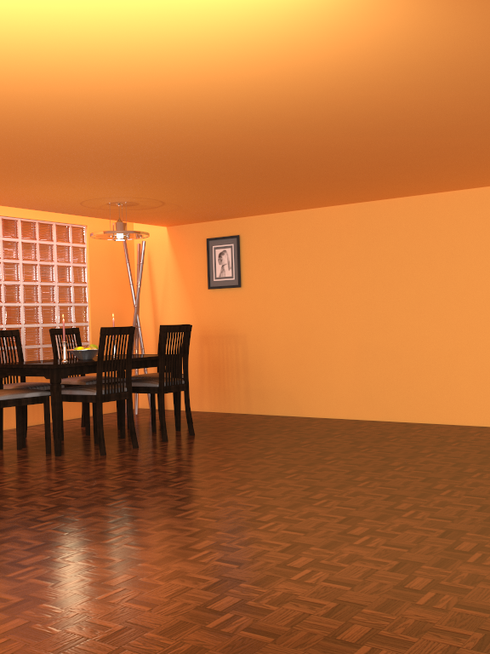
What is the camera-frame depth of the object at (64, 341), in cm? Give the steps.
Opposite edges: (63, 316), (64, 361)
True size across the line of sight ~ 30.8 cm
Size in pixels = sqrt((64 - 63)**2 + (361 - 316)**2) = 45 px
Focal length ~ 750 px
Distance from the camera = focal length * true size / size in pixels = 750 * 30.8 / 45 = 513.3 cm
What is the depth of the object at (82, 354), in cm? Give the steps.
Opposite edges: (66, 352), (98, 353)
True size across the line of sight ~ 22.5 cm
Size in pixels = sqrt((98 - 66)**2 + (353 - 352)**2) = 32 px
Distance from the camera = focal length * true size / size in pixels = 750 * 22.5 / 32 = 527.3 cm
